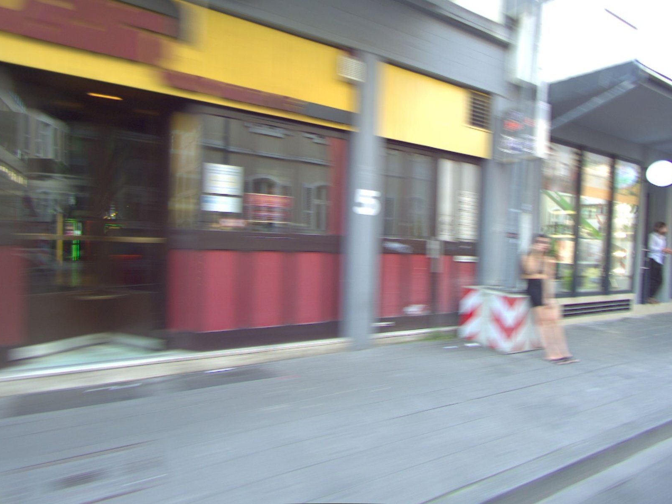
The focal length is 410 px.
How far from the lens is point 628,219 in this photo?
8956 mm

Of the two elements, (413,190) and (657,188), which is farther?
(657,188)

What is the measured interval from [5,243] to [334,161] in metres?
3.38

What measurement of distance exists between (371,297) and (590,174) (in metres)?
5.37

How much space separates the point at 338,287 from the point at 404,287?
46.0 inches

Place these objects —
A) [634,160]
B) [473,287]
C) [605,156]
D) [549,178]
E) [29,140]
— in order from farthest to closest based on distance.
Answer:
[634,160], [605,156], [549,178], [473,287], [29,140]

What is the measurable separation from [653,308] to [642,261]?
113 centimetres

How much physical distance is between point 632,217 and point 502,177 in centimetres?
444

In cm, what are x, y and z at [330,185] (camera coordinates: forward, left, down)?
(510, 6, -79)

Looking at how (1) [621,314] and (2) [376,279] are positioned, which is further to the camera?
(1) [621,314]

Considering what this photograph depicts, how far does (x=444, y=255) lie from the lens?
20.4ft

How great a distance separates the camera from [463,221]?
630 cm

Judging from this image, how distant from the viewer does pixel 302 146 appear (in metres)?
5.62

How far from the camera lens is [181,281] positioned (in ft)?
14.2

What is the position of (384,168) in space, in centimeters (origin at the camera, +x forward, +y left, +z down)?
(867, -101, -168)

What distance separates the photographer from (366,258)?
17.1 feet

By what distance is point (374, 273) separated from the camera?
5538 millimetres

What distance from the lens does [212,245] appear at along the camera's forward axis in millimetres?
4360

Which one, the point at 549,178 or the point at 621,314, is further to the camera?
the point at 621,314

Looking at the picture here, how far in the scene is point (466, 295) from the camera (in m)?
5.95

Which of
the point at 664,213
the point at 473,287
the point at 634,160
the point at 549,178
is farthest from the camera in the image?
the point at 664,213

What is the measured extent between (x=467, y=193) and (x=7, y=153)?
5632mm

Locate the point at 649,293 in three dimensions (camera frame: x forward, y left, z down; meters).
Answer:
(9.48, -7.21, 0.92)
